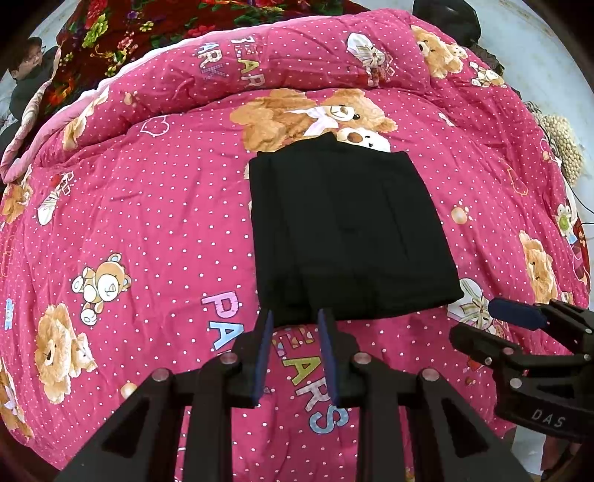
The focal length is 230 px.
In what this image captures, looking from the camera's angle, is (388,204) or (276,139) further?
(276,139)

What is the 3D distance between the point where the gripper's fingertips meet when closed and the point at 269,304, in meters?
0.080

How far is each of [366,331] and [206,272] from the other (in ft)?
0.562

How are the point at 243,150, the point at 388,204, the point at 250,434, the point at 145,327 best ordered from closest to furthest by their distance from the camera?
the point at 250,434
the point at 145,327
the point at 388,204
the point at 243,150

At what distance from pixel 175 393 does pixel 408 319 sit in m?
0.230

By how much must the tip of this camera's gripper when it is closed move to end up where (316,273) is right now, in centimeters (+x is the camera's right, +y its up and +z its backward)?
(2.2, 1.7, -7.5)

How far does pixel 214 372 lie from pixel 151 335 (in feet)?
0.590

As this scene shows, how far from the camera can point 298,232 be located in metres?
0.219

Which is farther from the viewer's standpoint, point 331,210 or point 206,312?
point 331,210

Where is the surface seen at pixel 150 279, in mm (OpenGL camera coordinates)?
(-156, -28, -214)

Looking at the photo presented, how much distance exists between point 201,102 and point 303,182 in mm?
245

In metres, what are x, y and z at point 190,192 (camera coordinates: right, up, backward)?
(-0.124, 0.075, -0.249)

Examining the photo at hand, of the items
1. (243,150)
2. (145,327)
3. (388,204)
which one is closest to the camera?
(145,327)

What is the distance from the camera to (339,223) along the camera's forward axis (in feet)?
0.734

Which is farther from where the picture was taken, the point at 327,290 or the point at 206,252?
the point at 206,252

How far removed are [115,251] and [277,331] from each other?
0.751 feet

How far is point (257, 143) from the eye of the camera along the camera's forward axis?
0.276m

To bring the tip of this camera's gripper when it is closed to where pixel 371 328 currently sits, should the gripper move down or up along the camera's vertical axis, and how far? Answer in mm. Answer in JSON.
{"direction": "down", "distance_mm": 41}

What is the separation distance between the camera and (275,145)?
279 millimetres

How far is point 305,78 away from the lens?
0.956 ft

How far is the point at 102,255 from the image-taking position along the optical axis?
0.738 feet

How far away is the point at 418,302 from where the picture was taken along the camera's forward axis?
0.201 meters

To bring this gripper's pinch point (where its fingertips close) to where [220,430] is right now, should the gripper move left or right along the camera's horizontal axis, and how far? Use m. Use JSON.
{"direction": "left", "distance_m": 0.019}

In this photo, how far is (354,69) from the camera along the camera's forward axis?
29.1 centimetres

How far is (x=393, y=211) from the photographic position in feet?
0.763

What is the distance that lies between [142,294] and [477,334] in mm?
298

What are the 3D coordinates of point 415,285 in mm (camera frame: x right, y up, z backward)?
(125, -32, -206)
